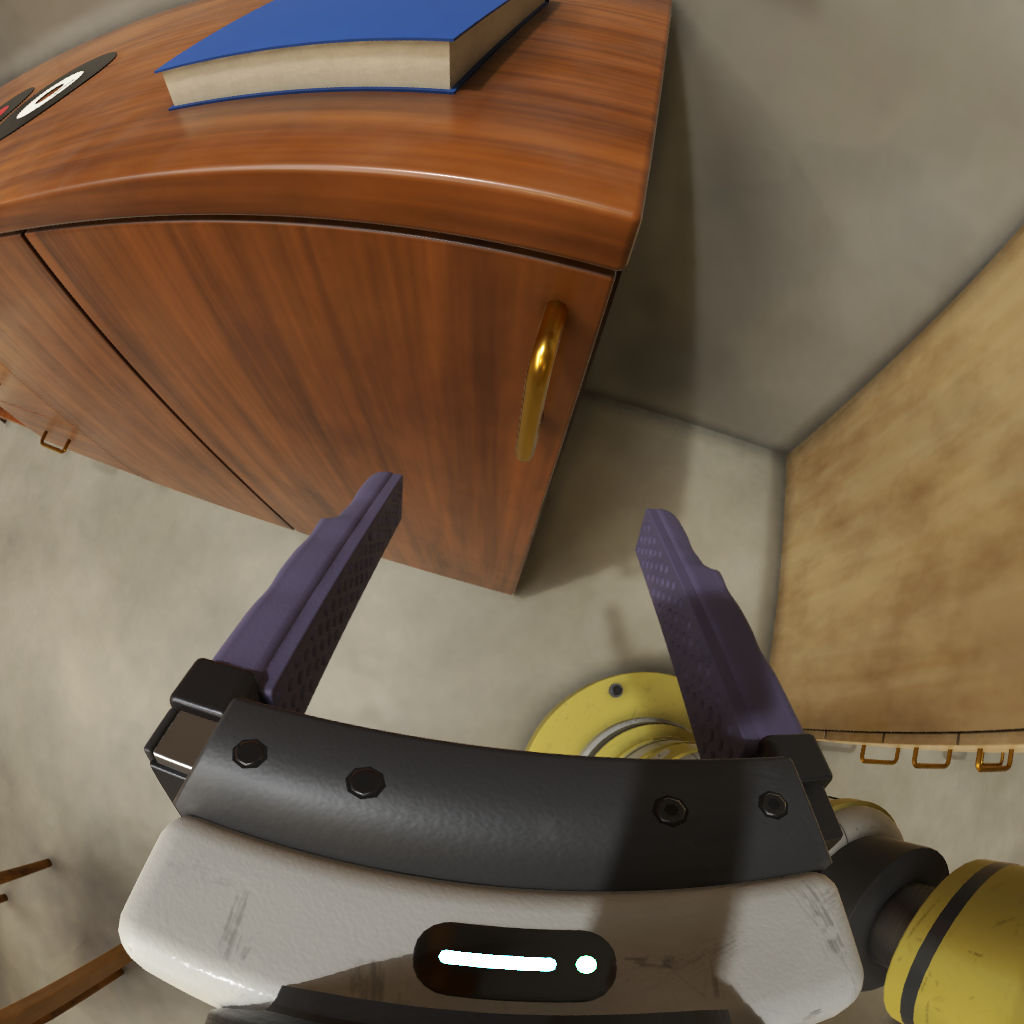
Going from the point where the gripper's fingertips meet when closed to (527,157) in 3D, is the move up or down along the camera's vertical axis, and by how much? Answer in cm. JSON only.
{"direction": "up", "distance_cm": 13.2}

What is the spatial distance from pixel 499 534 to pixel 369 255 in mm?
361

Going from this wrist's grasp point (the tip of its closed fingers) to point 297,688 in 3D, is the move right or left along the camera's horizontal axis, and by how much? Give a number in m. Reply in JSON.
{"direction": "left", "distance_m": 0.044}

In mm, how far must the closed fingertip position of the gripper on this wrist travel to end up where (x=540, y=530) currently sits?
784

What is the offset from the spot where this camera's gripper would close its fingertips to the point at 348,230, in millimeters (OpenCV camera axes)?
(-73, -120, 16)

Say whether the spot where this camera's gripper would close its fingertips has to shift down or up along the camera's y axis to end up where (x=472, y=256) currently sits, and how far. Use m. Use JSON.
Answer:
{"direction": "up", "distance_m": 0.104}

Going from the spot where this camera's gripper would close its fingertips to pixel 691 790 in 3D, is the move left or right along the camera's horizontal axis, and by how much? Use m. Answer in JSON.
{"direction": "right", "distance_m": 0.020}

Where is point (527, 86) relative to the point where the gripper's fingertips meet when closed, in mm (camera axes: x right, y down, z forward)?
(4, -203, 13)

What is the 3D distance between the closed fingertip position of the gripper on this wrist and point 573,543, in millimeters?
787

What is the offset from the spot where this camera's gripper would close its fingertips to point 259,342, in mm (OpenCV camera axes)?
(-166, -109, 116)

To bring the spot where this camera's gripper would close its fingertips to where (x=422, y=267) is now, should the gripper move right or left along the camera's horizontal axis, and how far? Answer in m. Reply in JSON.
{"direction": "left", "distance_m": 0.042}

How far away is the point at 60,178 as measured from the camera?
16.1 cm

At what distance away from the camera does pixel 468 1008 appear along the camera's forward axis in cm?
2.9

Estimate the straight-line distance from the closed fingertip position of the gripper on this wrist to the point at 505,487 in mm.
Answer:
238

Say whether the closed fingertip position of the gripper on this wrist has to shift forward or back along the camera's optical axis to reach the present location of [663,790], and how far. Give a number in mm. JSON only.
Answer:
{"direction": "back", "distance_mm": 113}

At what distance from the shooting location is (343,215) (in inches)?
6.85

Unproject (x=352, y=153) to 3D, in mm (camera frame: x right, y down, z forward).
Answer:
(-62, -138, 154)

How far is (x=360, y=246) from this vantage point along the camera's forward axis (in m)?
0.192

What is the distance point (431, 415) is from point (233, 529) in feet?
2.571

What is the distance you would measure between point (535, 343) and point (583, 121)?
10.5 cm
